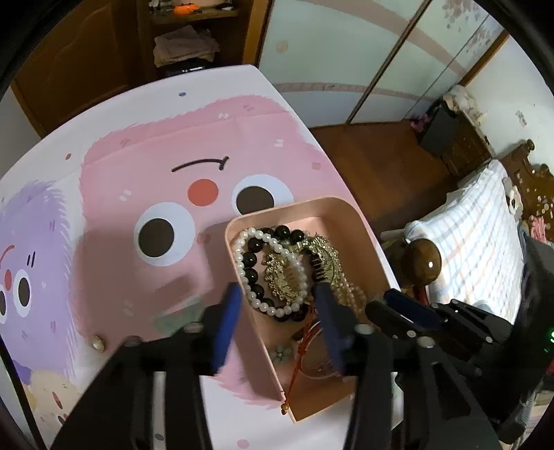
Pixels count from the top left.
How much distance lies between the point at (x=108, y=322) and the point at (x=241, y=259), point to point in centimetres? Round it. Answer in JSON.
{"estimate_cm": 16}
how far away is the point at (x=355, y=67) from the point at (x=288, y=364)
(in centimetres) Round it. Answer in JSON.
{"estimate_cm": 121}
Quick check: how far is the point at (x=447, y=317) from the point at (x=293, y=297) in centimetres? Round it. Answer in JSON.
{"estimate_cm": 14}
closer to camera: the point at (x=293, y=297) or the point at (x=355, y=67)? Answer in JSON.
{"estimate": "point at (x=293, y=297)"}
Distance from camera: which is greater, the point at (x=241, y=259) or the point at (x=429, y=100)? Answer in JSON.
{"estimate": "point at (x=429, y=100)"}
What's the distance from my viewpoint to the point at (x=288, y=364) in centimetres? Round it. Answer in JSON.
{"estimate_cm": 18}
